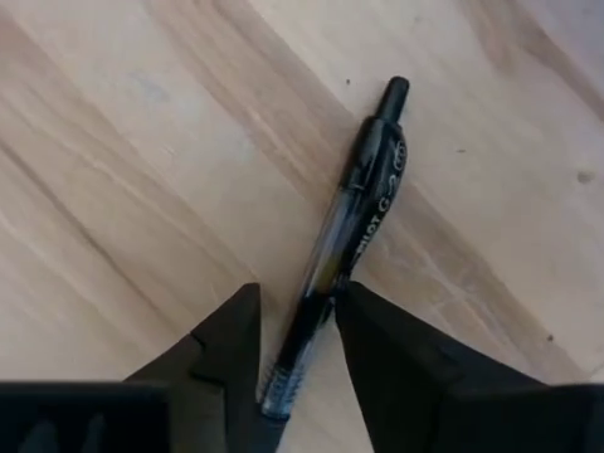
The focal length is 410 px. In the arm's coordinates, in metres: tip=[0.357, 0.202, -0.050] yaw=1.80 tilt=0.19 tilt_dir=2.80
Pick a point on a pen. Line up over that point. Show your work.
Pen: at (352, 239)
Where the gripper would land: (300, 297)
Gap right in the image ≈ 0.012 m
Gap up in the image ≈ 0.017 m
Image right, in the arm's axes = (cos(yaw), sin(yaw)) = (cos(1.80), sin(1.80)) = (-0.227, 0.974)
Image up, in the arm's axes = (-sin(yaw), cos(yaw)) = (-0.974, -0.227)
Move = gap right * image right + gap up * image up = 0.012 * (-0.227, 0.974) + 0.017 * (-0.974, -0.227) = (-0.019, 0.008) m
New position = tip + move = (0.357, 0.202) + (-0.019, 0.008) = (0.338, 0.210) m
Length of the move = sqrt((-0.019)^2 + 0.008^2) = 0.021 m
Lined up already (within 0.02 m)? 0.021 >= 0.02, so no
